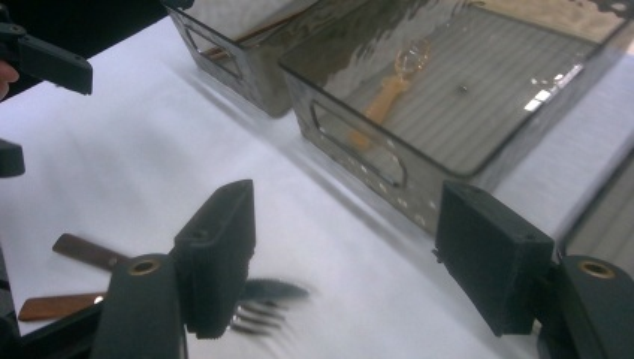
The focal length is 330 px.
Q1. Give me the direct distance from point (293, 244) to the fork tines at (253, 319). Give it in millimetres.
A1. 55 mm

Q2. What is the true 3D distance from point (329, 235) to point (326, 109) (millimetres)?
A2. 87 mm

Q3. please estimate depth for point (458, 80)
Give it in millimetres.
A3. 289 mm

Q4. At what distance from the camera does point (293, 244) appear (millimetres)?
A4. 230 mm

